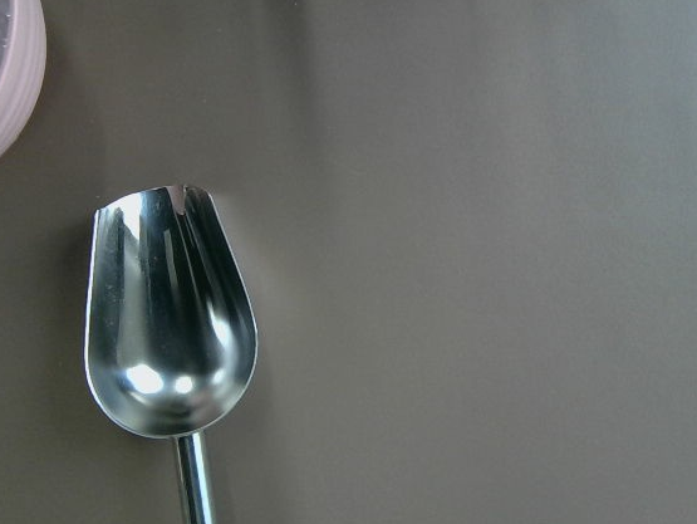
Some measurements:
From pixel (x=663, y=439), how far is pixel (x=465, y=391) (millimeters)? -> Approximately 130 mm.
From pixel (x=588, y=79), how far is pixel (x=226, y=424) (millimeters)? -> Approximately 314 mm.
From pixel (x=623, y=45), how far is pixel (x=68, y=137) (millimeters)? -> Approximately 352 mm.
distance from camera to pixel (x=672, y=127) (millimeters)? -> Approximately 365 mm.
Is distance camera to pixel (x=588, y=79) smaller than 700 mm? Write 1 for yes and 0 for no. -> 1
